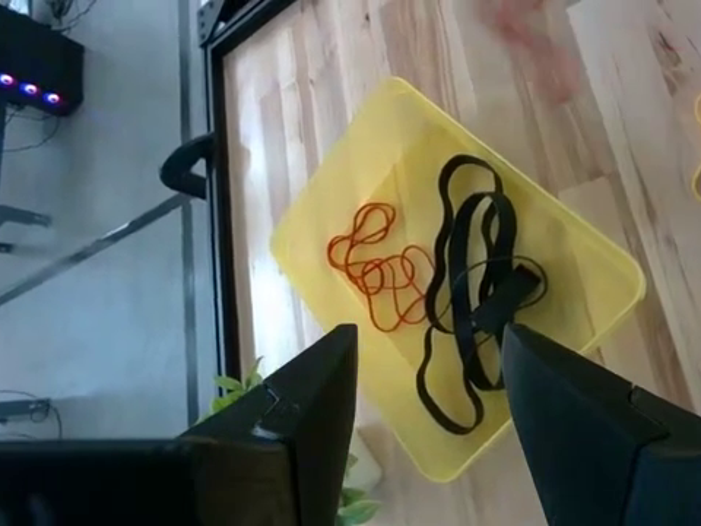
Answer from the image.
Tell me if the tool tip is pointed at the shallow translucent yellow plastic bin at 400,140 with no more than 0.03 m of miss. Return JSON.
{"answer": true}
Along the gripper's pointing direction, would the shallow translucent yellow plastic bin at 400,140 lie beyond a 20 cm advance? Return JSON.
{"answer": true}
